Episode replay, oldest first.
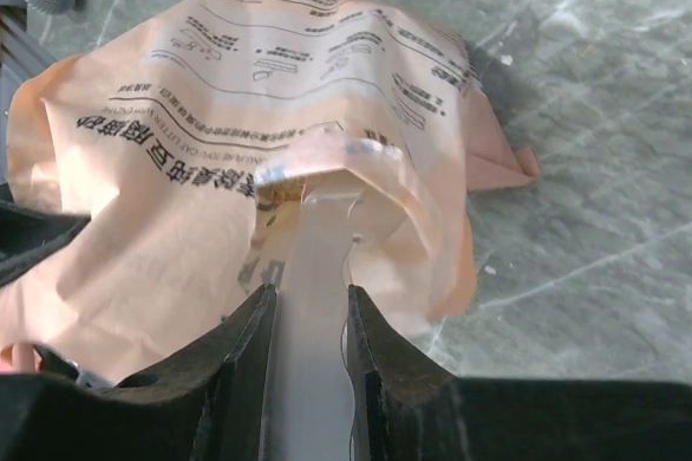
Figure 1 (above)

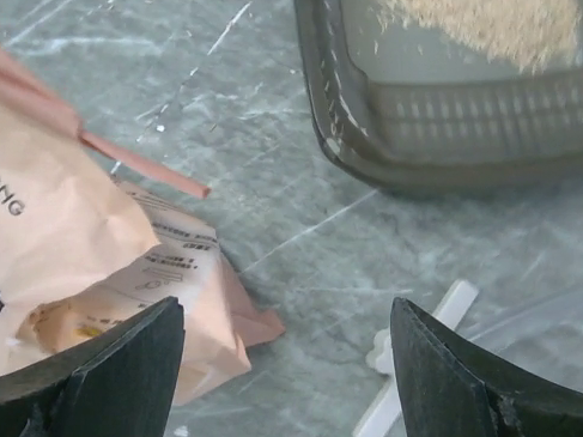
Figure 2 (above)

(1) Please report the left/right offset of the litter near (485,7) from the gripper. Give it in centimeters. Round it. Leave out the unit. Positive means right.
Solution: 16
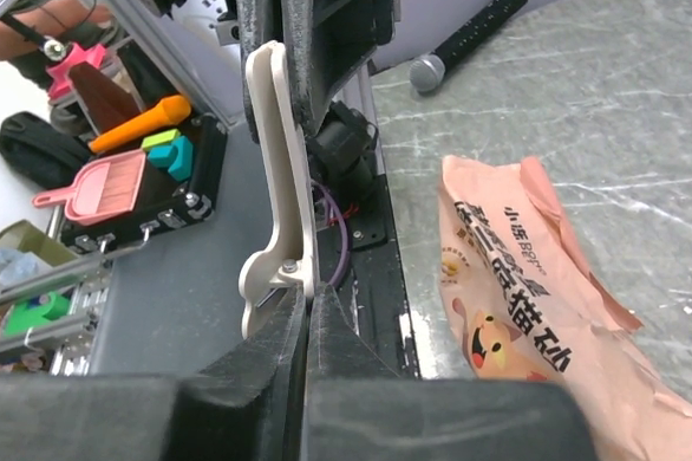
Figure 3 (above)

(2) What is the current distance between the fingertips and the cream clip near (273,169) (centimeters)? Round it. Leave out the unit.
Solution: 4
